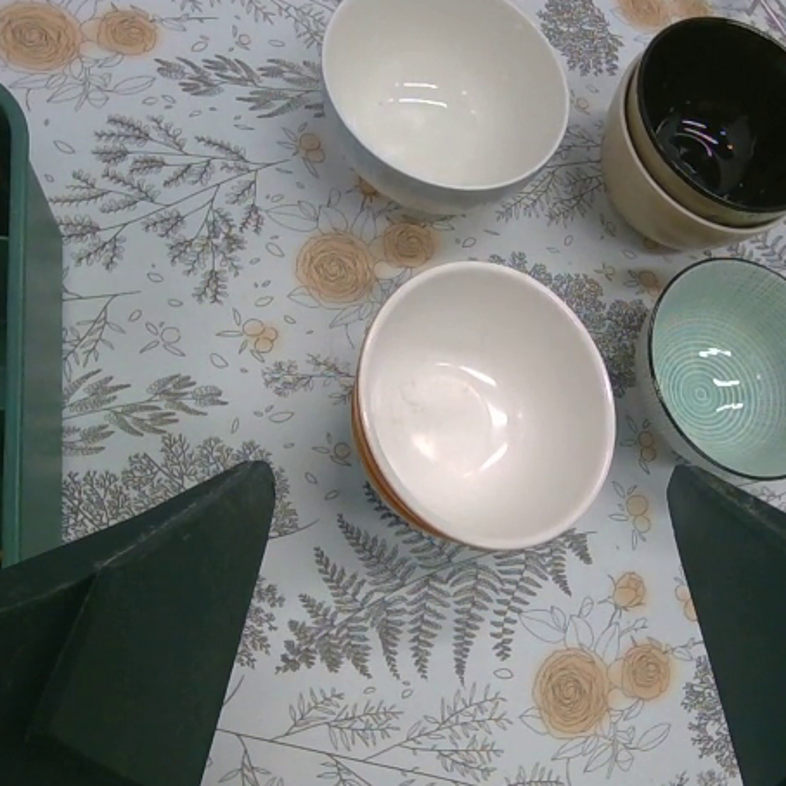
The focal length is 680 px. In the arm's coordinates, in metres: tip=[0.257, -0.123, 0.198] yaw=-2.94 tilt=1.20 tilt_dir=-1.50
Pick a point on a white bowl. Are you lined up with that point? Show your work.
White bowl: pixel (444, 83)
Where the gripper would land, going straight down: (351, 546)
Offset right in the image ≈ 0.027 m
Offset up in the image ≈ 0.234 m
Image right, in the arm's axes = (cos(yaw), sin(yaw)) = (cos(-2.94), sin(-2.94)) = (-0.980, -0.200)
Image up, in the arm's axes = (-sin(yaw), cos(yaw)) = (0.200, -0.980)
Move = offset right * image right + offset up * image up = 0.027 * (-0.980, -0.200) + 0.234 * (0.200, -0.980) = (0.020, -0.235) m
New position = tip + move = (0.257, -0.123) + (0.020, -0.235) = (0.277, -0.358) m
Length of the move = sqrt(0.020^2 + (-0.235)^2) = 0.236 m
Lined up (within 0.02 m)? 0.236 >= 0.02, so no
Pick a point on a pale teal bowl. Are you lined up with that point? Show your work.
Pale teal bowl: pixel (745, 367)
Where the gripper would land, going straight down: (351, 546)
Offset right in the image ≈ 0.201 m
Offset up in the image ≈ 0.098 m
Image right, in the arm's axes = (cos(yaw), sin(yaw)) = (cos(-2.94), sin(-2.94)) = (-0.980, -0.200)
Image up, in the arm's axes = (-sin(yaw), cos(yaw)) = (0.200, -0.980)
Move = offset right * image right + offset up * image up = 0.201 * (-0.980, -0.200) + 0.098 * (0.200, -0.980) = (-0.177, -0.136) m
New position = tip + move = (0.257, -0.123) + (-0.177, -0.136) = (0.080, -0.259) m
Length of the move = sqrt((-0.177)^2 + (-0.136)^2) = 0.223 m
Lined up (within 0.02 m)? 0.223 >= 0.02, so no
